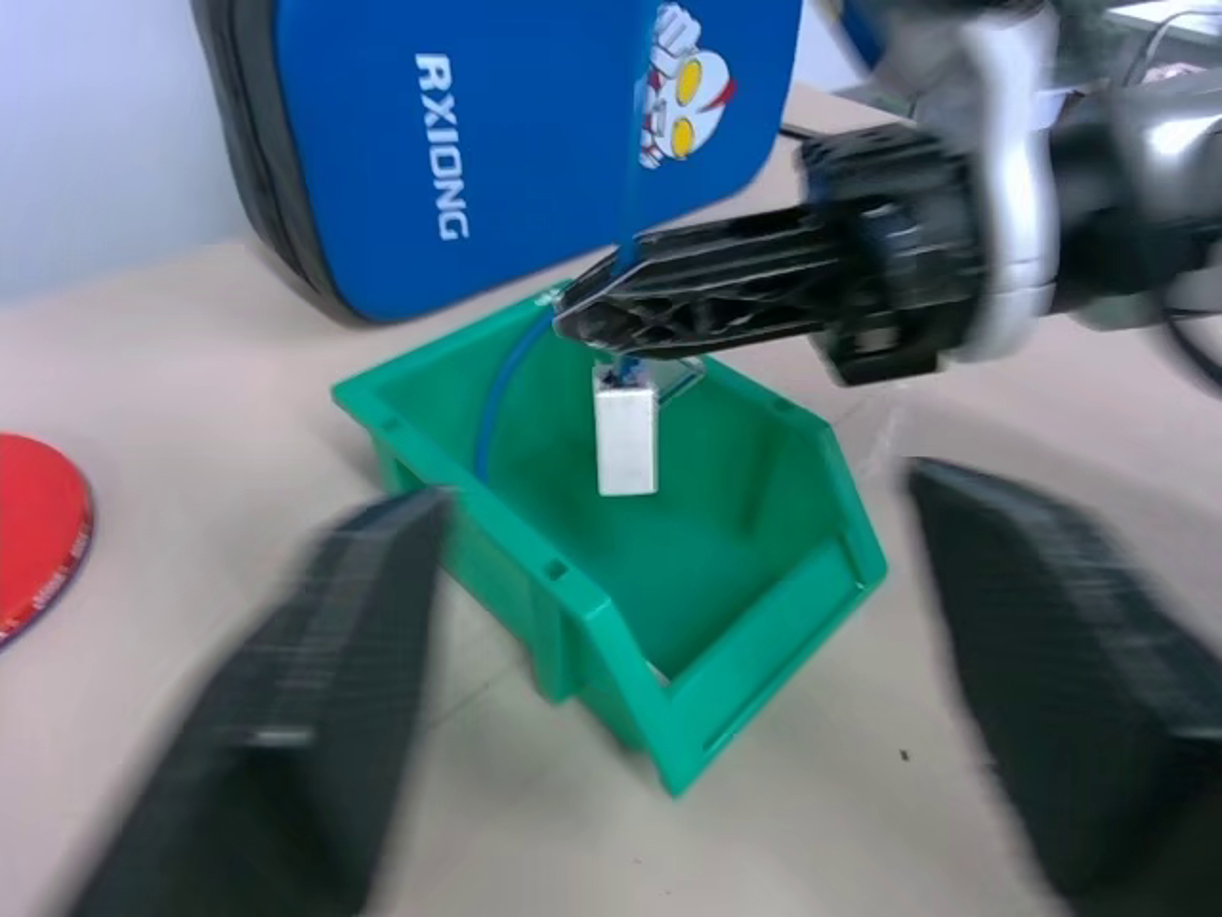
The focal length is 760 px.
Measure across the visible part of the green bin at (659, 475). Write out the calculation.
Physical span ~ 12.5 cm
Opposite edges: (486, 606), (771, 391)
Span in the image = sqrt((771 - 486)**2 + (606 - 391)**2) = 357 px
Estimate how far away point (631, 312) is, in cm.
20.0
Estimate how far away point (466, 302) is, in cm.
43.4
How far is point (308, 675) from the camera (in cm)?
6.2
